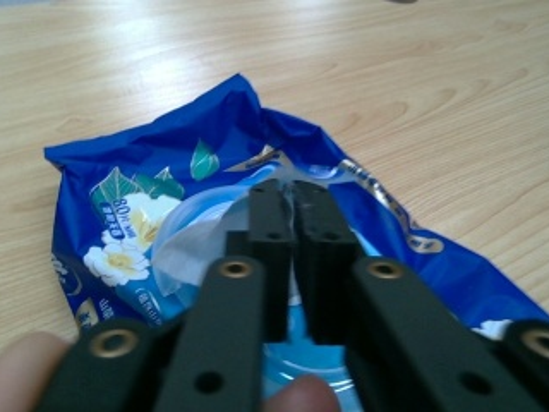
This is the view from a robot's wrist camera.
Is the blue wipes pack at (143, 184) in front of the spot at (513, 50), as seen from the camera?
yes
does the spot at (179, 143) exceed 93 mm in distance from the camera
yes
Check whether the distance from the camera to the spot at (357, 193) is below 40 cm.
yes
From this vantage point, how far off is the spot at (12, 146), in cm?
21 cm
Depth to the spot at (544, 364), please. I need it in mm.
55 mm
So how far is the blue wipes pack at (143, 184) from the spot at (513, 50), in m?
0.35 m
